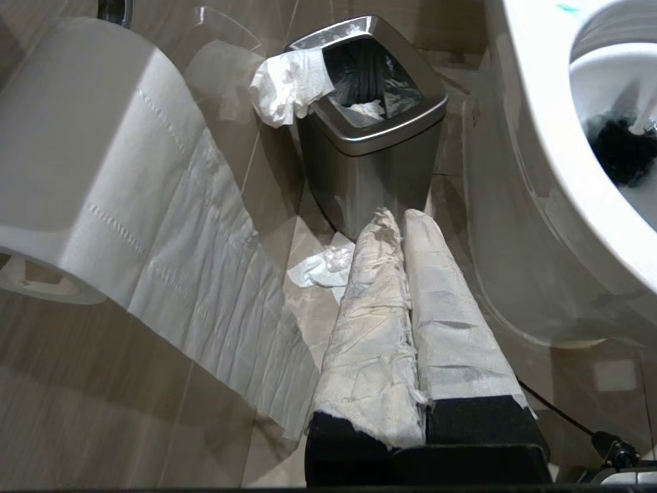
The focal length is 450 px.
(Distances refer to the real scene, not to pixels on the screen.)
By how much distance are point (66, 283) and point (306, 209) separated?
740 millimetres

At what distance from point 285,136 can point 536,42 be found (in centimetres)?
40.7

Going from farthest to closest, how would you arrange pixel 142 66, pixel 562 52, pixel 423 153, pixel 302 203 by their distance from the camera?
1. pixel 302 203
2. pixel 423 153
3. pixel 562 52
4. pixel 142 66

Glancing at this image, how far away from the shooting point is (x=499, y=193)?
70.3cm

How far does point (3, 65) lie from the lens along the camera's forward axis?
0.242m

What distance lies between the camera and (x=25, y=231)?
15.0 cm

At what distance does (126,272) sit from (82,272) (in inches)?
0.99

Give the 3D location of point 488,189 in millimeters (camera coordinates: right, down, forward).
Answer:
(278, -99, 750)

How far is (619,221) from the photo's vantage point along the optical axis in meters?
0.352

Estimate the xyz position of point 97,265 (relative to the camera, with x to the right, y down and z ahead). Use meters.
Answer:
(-0.084, 0.007, 0.167)

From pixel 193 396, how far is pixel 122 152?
35.7cm

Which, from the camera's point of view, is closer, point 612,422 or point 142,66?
point 142,66

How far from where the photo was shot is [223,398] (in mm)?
554

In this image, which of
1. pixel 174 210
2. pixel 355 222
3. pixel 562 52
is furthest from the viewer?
pixel 355 222

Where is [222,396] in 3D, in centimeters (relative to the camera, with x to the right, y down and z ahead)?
(-12.9, 18.3, 54.8)

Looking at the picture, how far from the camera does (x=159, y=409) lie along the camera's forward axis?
40.8 cm

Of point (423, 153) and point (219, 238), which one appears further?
point (423, 153)

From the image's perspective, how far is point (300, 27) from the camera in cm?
73.9

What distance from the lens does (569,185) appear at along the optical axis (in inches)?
14.76

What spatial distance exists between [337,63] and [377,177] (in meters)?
0.204

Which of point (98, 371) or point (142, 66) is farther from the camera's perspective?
point (98, 371)

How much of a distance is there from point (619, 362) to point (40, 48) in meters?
0.864

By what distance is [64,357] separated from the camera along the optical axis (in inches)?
11.36
